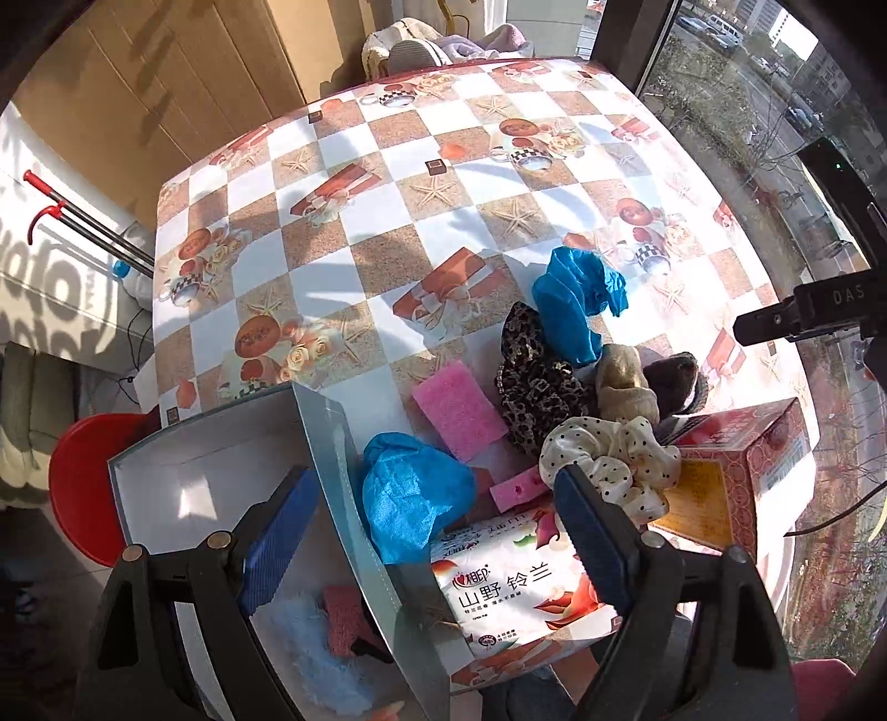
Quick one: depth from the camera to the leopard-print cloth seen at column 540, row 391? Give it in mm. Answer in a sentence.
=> From the lens, the leopard-print cloth seen at column 540, row 391 is about 231 mm away.
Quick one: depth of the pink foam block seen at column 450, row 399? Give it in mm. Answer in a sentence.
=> From the lens, the pink foam block seen at column 450, row 399 is about 256 mm away.
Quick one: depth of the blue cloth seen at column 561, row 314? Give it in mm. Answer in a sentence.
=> From the lens, the blue cloth seen at column 561, row 314 is about 225 mm away.
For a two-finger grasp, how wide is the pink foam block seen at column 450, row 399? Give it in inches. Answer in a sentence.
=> The real-world width of the pink foam block seen at column 450, row 399 is close to 1.7 in.
